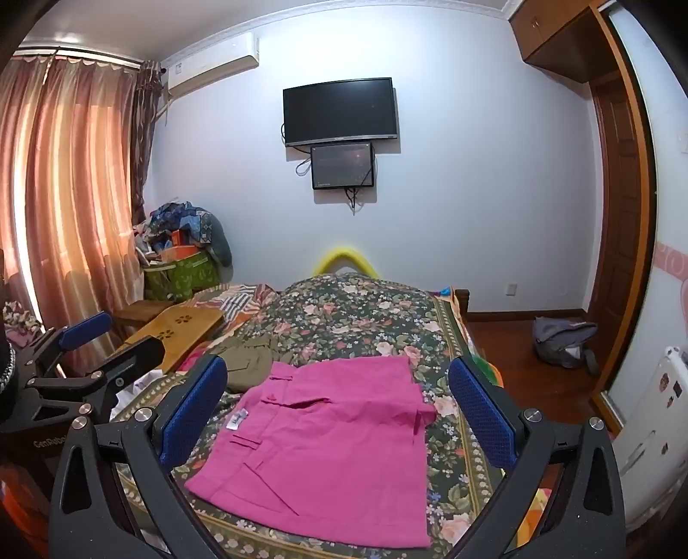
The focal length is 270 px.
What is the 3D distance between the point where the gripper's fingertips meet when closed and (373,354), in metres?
0.50

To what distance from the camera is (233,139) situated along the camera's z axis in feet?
5.48

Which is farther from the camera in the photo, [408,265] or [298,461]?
[408,265]

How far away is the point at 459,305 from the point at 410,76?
4.934 ft

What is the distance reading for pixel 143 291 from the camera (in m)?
1.61

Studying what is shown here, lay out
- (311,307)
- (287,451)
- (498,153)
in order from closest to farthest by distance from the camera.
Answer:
(287,451), (311,307), (498,153)

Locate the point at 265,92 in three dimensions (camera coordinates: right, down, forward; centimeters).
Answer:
(-51.6, -140.6, 151.0)

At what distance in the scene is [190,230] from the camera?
168.3cm

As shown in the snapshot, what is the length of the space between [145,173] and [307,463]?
98.79 inches

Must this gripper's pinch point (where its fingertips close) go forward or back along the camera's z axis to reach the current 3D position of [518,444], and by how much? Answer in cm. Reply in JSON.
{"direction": "back", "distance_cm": 7.2}

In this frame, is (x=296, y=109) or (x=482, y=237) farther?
(x=482, y=237)

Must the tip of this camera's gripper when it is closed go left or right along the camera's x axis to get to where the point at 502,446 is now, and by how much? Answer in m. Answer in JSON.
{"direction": "right", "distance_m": 0.054}

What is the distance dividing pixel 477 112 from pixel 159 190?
2.63m

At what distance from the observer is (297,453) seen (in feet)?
1.02

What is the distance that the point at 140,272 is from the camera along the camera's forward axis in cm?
159.8

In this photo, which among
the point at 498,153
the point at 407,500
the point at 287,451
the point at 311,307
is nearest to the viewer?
the point at 407,500

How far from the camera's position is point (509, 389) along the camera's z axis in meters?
1.11

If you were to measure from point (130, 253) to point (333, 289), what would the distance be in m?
1.65

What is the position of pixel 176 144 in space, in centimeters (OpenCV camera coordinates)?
(-137.9, -120.9, 174.2)

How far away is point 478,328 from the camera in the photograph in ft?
5.67

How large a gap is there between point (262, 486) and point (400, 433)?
233 millimetres

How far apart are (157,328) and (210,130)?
161.1 cm

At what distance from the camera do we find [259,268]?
6.456 ft

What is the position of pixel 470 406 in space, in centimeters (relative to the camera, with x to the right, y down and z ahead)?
(5.5, 4.9, 9.0)

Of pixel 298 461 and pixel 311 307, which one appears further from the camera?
pixel 311 307

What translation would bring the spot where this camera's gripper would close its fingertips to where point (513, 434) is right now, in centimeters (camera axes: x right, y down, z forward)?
(5.4, 1.1, -7.0)

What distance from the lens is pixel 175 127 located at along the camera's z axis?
1.69 meters
